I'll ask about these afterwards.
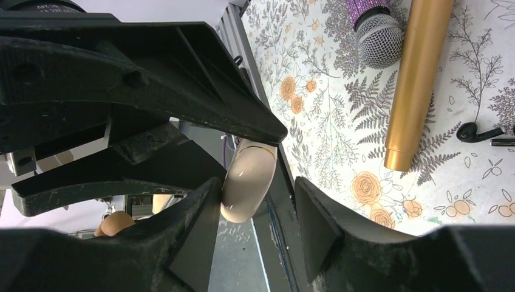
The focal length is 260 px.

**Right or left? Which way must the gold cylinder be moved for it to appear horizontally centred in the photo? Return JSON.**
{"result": "left"}

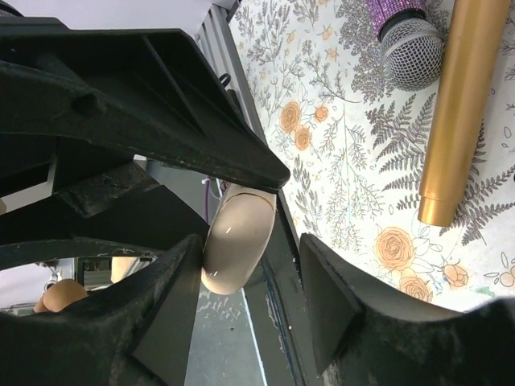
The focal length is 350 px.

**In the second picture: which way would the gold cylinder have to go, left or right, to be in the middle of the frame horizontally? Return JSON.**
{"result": "left"}

